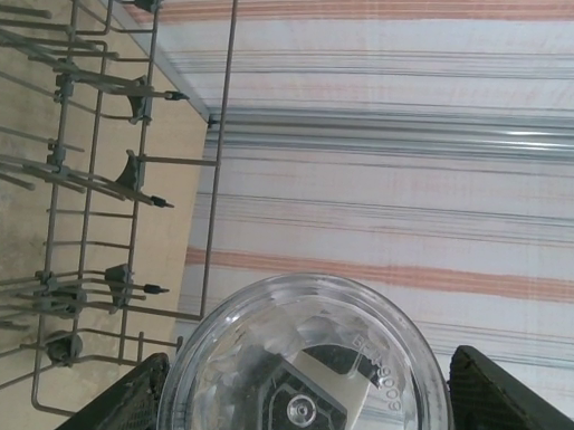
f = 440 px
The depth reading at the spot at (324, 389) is four inches.
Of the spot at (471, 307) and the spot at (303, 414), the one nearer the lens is the spot at (303, 414).
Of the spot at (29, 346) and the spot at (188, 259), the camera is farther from the spot at (188, 259).
